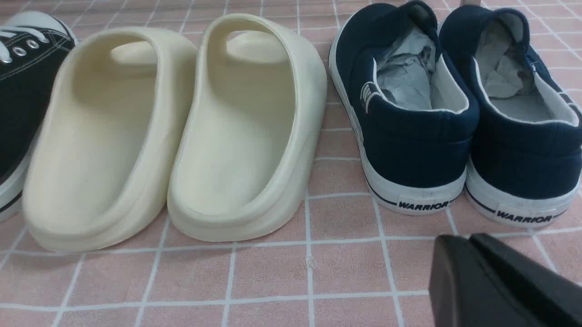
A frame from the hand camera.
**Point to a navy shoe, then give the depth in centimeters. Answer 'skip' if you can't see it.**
<411, 150>, 25.1 cm

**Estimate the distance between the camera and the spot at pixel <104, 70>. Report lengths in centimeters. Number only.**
37.8

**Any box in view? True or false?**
false

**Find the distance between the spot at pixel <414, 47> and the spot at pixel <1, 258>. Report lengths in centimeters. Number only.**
32.9

